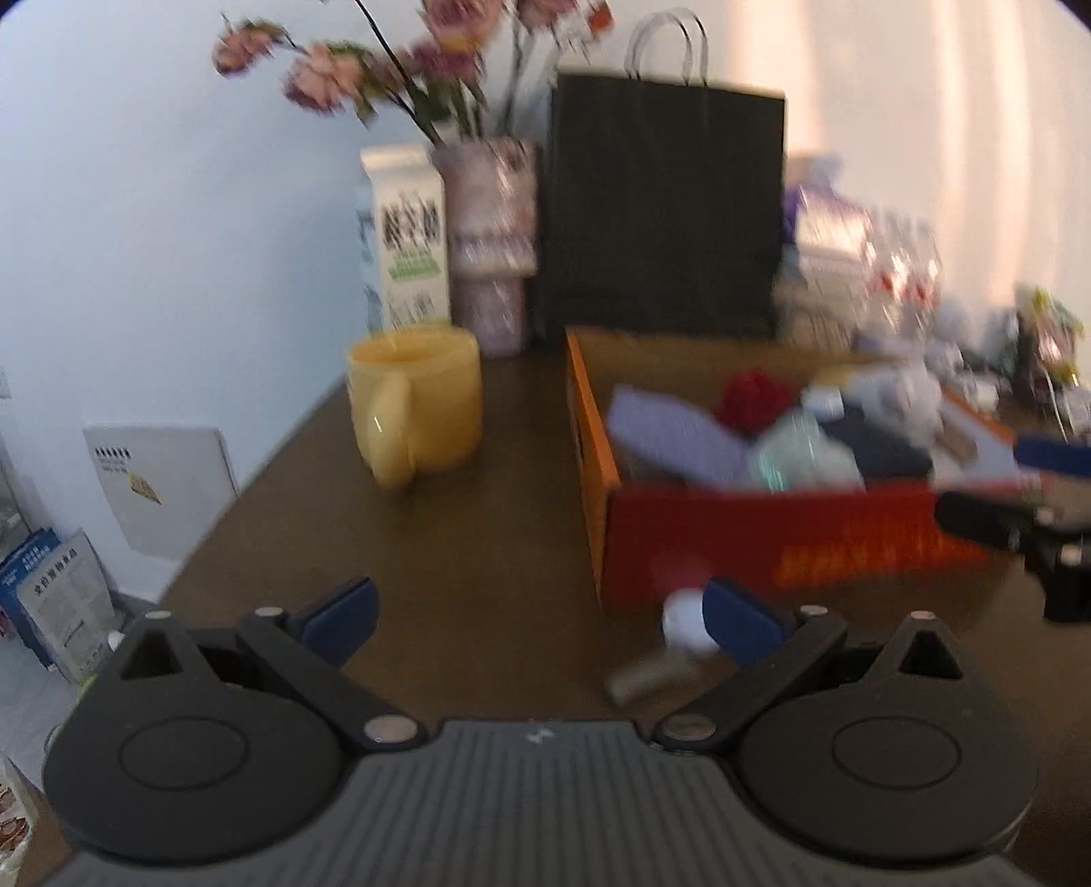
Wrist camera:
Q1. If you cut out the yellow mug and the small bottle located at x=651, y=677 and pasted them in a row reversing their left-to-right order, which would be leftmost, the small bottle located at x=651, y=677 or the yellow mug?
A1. The small bottle.

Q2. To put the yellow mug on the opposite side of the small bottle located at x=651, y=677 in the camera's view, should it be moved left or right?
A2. Right.

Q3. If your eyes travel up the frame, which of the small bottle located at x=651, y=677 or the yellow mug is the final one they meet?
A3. The yellow mug.

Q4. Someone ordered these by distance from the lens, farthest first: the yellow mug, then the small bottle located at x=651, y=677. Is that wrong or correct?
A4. Correct.

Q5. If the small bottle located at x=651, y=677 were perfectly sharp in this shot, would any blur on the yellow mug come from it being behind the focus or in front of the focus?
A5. Behind the focus.

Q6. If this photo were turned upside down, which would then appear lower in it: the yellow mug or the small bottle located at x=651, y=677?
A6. The yellow mug.

